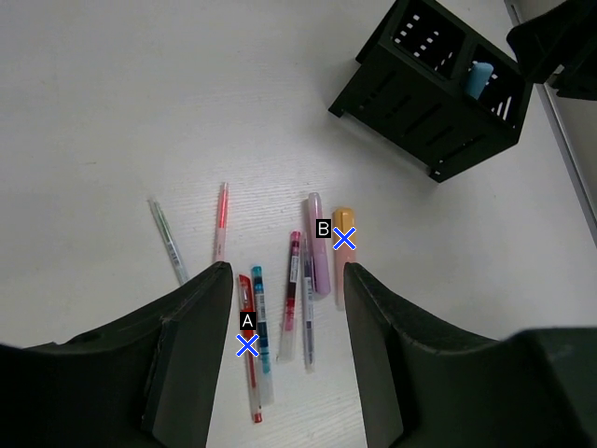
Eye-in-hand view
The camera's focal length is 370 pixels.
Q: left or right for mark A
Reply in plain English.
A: Left!
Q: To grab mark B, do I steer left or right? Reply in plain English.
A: The answer is right.
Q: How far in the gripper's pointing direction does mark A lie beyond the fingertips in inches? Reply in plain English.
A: About 2.4 inches along the axis.
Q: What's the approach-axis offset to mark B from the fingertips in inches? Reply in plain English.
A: Around 7.0 inches to go.
